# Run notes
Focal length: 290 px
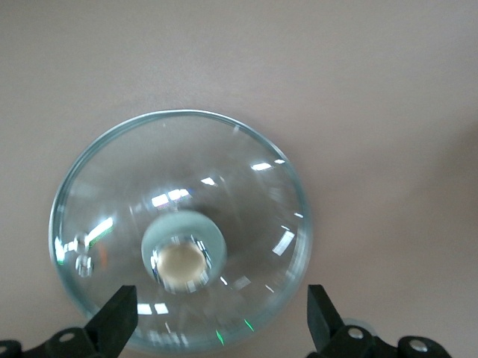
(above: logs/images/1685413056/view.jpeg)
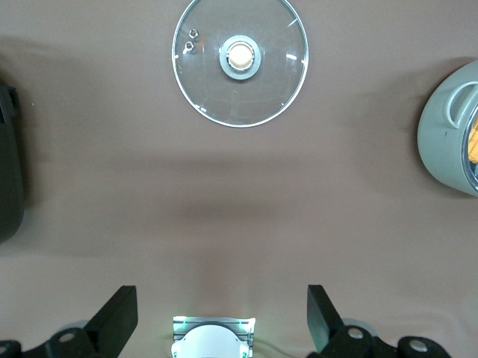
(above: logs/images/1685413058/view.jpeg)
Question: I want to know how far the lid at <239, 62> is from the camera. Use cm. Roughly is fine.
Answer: 50

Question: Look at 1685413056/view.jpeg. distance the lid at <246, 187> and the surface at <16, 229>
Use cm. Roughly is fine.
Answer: 21

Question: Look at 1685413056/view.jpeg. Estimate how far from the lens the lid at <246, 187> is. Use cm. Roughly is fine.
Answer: 28

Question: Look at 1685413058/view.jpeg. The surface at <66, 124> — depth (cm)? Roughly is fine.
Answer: 52

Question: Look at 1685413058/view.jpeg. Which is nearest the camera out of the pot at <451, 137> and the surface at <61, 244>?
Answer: pot at <451, 137>

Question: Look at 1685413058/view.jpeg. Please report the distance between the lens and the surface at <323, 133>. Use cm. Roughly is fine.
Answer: 55

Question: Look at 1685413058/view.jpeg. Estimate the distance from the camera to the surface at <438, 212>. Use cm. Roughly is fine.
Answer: 61

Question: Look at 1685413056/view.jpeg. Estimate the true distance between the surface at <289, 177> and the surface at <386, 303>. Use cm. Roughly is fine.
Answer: 18

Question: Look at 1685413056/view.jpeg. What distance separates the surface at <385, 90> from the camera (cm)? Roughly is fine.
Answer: 29

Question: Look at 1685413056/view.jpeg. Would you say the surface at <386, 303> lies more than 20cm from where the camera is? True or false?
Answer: True

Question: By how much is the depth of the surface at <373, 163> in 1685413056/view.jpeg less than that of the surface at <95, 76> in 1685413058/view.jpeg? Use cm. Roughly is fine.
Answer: 21

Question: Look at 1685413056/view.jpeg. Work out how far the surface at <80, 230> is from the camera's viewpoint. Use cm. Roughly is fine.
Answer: 26

